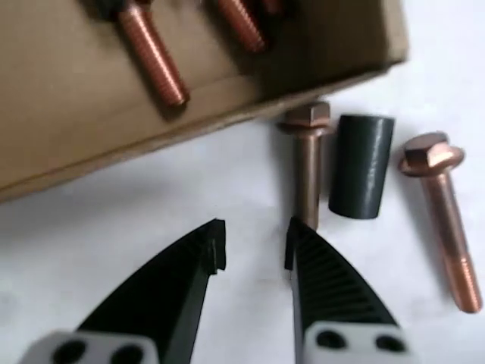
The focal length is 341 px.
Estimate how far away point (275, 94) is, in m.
0.118
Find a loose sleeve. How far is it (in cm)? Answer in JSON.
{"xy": [363, 177], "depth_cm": 11.4}
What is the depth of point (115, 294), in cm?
9.3
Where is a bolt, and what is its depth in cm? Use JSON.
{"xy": [306, 171], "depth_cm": 12.1}
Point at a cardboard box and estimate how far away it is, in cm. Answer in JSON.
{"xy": [114, 129], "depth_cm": 12.3}
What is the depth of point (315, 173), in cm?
12.1
